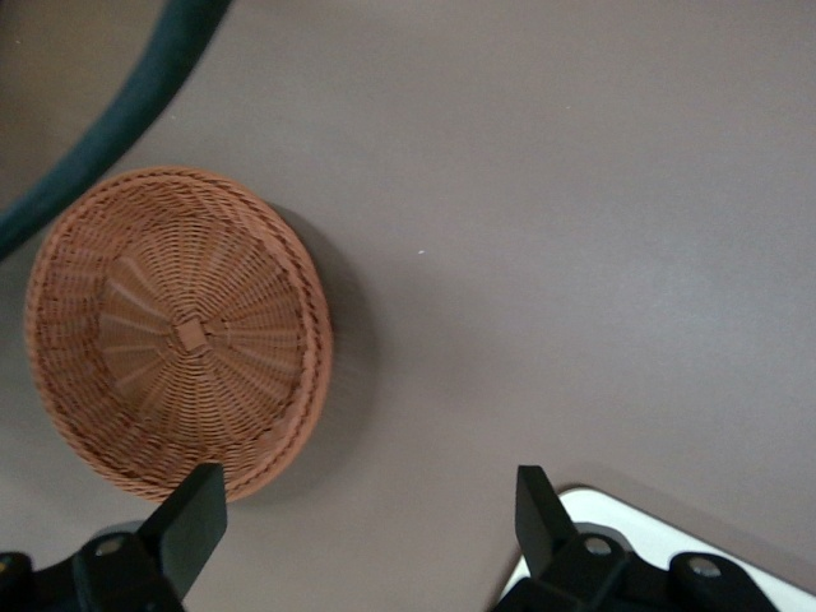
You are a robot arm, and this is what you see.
**What is the fingertip distance to the basket at 177,330? Answer in cm. No need to be exact. Write numbers in words.**
thirty-six centimetres

**How far forward, along the gripper's axis, is the tray at 663,524 from the tips of the jaws? Answer in cm. No need to be exact. Write numbers in words.**
twenty-two centimetres

**Estimate the sideways and vertical offset of the tray at 663,524 from the gripper's line of sight. Answer in cm. No need to be exact. Write numbers in words.**
right: twenty-two centimetres and down: sixteen centimetres

